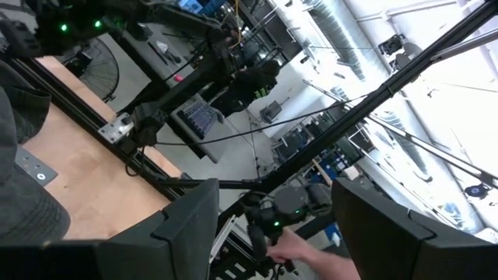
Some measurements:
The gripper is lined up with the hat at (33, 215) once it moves 22.7 cm to the left and 9.7 cm down.
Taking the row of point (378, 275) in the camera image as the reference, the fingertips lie above it.
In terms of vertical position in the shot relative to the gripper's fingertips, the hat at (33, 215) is further down.
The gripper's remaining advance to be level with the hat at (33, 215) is 11.1 cm.
